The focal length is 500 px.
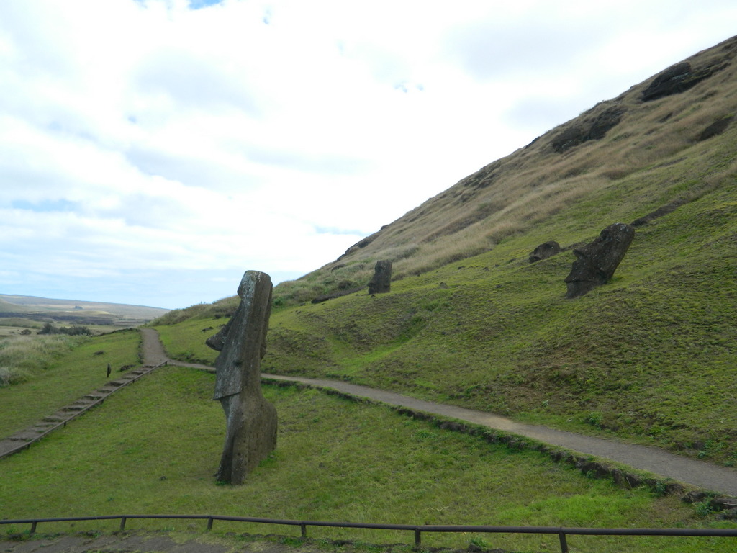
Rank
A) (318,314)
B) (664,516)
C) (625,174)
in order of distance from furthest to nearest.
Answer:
(625,174) → (318,314) → (664,516)

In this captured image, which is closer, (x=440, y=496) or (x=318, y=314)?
(x=440, y=496)

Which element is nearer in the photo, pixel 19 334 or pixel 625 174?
pixel 625 174

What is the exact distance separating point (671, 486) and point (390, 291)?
26883 millimetres

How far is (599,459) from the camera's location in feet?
35.0

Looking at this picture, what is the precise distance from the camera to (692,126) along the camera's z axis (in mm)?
50750

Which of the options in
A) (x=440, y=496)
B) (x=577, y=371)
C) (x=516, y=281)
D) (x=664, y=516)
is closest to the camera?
(x=664, y=516)

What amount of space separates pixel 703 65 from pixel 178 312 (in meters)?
79.7

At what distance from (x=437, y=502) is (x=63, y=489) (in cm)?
1181

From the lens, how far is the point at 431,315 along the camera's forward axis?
2736 centimetres

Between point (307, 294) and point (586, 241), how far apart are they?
26017mm

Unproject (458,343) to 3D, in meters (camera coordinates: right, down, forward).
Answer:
(4.07, 3.06, 22.53)

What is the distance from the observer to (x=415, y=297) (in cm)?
3120

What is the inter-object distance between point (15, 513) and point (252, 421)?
6.75m

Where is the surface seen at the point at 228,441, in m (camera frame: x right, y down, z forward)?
(-4.15, 4.90, 14.70)

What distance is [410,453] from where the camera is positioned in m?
13.9

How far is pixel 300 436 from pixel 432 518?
27.3ft

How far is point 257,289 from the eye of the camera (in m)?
15.5

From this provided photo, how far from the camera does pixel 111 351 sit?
1442 inches

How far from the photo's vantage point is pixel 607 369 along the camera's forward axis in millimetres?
15586

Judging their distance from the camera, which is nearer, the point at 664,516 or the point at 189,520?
the point at 664,516

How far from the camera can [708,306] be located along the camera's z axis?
17141 millimetres

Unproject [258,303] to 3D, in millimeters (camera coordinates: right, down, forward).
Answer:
(-3427, 843, 15469)
